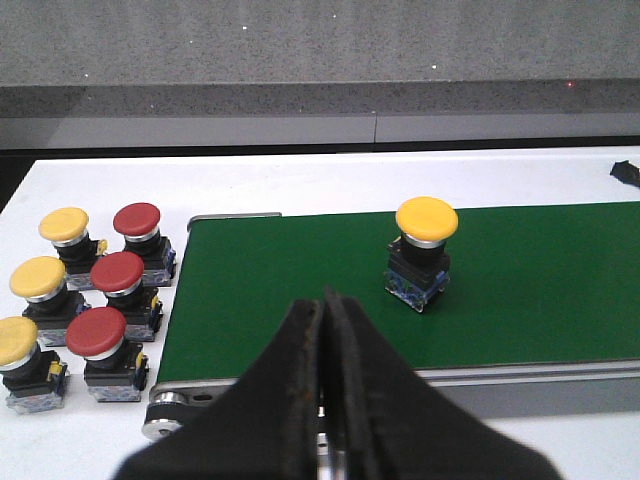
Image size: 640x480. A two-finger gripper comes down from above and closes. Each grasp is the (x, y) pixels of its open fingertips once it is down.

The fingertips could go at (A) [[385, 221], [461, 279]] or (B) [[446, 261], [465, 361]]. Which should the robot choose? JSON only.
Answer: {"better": "A", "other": "finger_hits_object"}

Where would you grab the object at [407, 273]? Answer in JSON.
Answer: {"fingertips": [[377, 238], [467, 254]]}

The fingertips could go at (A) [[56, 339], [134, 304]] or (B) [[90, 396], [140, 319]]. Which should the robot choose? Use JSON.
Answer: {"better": "B", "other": "slips"}

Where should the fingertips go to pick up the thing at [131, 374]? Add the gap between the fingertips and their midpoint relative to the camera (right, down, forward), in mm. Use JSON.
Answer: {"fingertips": [[68, 352], [149, 355]], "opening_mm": 59, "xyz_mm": [-151, 97, 351]}

